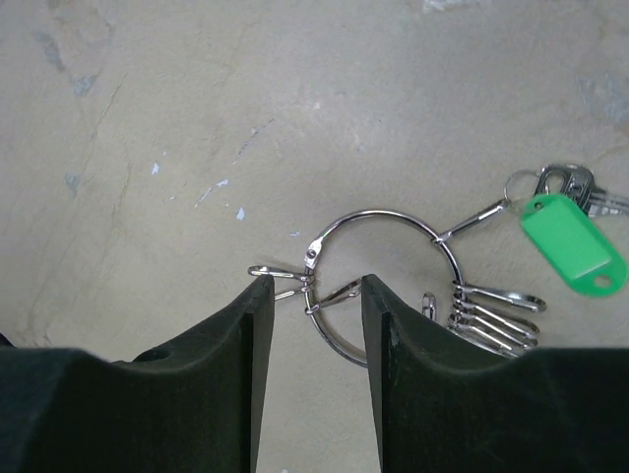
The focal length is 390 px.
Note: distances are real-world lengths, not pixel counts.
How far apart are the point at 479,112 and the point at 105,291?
276mm

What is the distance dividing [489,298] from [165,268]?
0.199 m

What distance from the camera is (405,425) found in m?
0.072

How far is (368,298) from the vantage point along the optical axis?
0.409 ft

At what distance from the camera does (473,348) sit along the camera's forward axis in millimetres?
78

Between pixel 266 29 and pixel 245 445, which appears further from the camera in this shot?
pixel 266 29

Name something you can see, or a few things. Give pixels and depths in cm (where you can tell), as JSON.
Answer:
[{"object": "green tag", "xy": [573, 244], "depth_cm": 15.6}, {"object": "keyring", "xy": [393, 218]}]

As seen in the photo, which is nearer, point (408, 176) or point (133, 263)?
point (408, 176)

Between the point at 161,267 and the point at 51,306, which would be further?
the point at 51,306

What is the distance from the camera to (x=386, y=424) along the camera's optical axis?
0.306 ft

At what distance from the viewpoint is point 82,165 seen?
28.2 cm

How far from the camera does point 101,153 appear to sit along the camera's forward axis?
271 millimetres

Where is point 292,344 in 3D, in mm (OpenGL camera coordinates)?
(-13, -63, -226)

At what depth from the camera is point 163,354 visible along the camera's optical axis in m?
0.074

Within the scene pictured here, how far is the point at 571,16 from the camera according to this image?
0.151 meters

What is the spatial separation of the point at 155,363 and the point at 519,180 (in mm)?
160

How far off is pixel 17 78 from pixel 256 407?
13.19 inches

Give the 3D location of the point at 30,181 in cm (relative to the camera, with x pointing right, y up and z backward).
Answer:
(-22.8, 4.4, -31.0)
